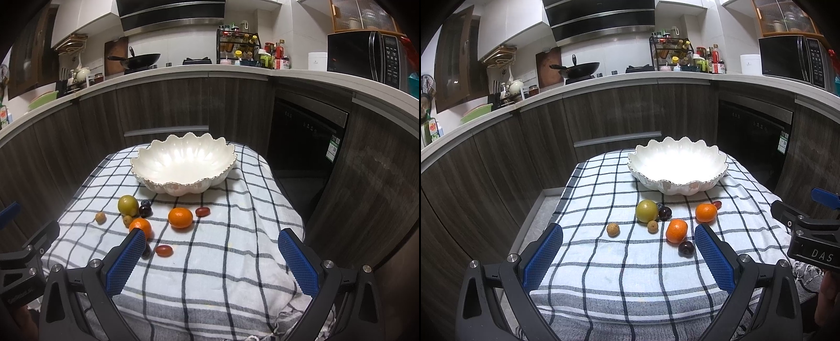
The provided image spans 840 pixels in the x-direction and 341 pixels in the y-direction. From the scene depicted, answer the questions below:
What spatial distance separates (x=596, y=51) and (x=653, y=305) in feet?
5.372

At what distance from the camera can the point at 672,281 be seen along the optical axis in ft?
0.676

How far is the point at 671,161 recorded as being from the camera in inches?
20.57

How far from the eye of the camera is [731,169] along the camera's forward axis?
1.444ft

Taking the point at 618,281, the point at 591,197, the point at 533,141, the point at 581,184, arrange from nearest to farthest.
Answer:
1. the point at 618,281
2. the point at 591,197
3. the point at 581,184
4. the point at 533,141

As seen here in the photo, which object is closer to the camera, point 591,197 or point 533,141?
point 591,197

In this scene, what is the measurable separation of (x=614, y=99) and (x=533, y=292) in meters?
0.957

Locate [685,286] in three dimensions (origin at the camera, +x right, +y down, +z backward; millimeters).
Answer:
(87, 163, -194)

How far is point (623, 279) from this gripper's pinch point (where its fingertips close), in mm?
155

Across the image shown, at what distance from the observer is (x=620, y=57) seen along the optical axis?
3.754 ft

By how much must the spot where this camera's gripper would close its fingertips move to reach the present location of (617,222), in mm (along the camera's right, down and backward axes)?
(-24, 59, -205)

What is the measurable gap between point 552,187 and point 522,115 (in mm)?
609

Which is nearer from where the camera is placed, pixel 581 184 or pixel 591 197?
pixel 591 197

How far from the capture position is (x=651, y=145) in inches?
20.92

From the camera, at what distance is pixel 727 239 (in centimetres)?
25.0

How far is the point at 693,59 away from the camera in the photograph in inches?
37.22

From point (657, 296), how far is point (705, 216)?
0.172 meters

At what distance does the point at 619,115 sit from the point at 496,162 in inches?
30.94

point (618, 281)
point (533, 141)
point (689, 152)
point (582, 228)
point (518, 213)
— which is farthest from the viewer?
point (533, 141)

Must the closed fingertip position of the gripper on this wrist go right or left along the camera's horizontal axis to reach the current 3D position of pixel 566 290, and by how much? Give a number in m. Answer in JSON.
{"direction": "left", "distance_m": 0.101}

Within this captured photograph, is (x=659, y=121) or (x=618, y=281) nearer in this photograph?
(x=618, y=281)

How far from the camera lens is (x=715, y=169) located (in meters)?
0.411

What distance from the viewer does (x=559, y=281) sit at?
0.714 ft

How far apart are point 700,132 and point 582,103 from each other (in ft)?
2.612

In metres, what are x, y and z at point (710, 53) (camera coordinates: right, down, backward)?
(0.598, -0.918, -0.798)

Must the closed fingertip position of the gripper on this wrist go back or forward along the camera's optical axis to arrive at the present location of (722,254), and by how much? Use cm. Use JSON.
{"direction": "back", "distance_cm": 6.3}

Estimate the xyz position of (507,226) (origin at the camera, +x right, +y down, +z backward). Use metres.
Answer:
(-0.705, 0.276, -0.712)
